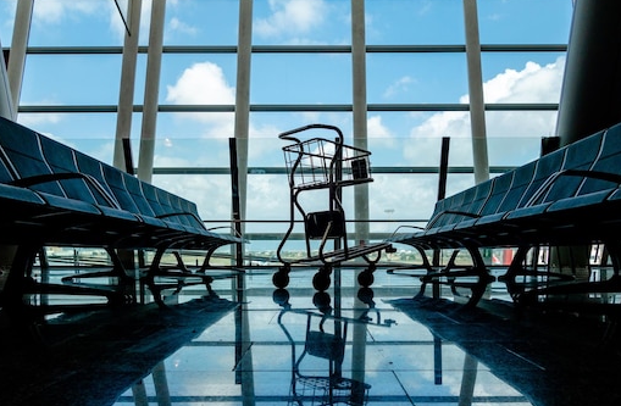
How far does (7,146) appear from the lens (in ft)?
8.29

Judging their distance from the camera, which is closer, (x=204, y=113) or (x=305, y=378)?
(x=305, y=378)

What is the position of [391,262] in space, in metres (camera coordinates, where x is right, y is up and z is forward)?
(1.25, -0.93, 7.52)

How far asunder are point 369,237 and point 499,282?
2.95 m

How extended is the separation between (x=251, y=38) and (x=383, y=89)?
2.70 meters

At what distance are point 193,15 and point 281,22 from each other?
175 centimetres

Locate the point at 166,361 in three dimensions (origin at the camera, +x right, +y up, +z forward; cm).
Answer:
(-39, -43, 131)

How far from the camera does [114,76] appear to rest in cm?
912

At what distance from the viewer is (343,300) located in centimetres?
296

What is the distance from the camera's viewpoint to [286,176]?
6.43 metres

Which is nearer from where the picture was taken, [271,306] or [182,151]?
[271,306]

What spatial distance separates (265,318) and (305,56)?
769 centimetres

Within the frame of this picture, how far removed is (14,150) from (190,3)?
785 centimetres

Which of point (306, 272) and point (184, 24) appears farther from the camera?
point (184, 24)

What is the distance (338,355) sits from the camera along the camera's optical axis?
4.61 ft

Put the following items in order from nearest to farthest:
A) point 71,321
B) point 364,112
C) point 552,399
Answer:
point 552,399, point 71,321, point 364,112

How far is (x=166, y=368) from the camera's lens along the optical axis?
4.04 feet

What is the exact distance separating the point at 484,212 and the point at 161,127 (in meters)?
6.68

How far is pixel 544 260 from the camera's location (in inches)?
250

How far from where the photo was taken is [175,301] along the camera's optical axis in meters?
2.79

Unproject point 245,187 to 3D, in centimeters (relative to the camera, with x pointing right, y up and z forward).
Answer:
(-90, 22, 669)

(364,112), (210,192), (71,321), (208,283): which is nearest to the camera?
(71,321)

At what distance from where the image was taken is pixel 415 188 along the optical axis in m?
6.76
